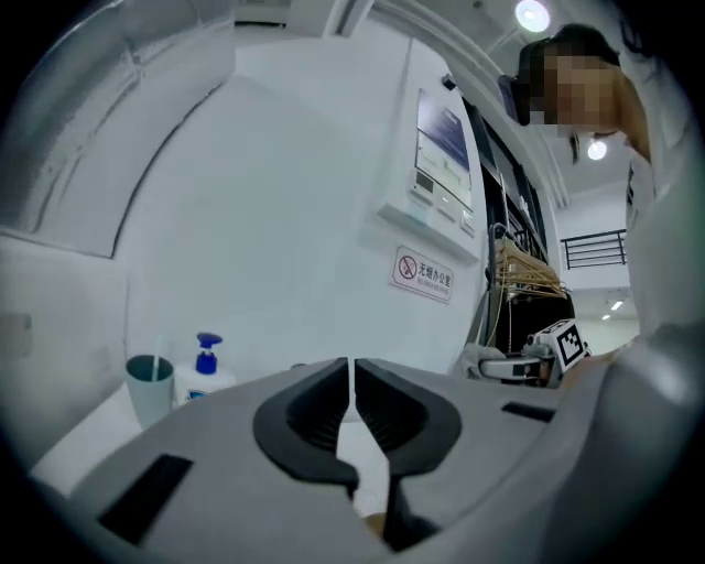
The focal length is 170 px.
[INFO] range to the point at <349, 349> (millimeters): 375
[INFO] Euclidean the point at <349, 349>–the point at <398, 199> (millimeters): 391
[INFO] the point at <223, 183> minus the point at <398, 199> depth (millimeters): -116
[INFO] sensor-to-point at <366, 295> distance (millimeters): 400
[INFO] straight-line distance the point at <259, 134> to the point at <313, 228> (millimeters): 293
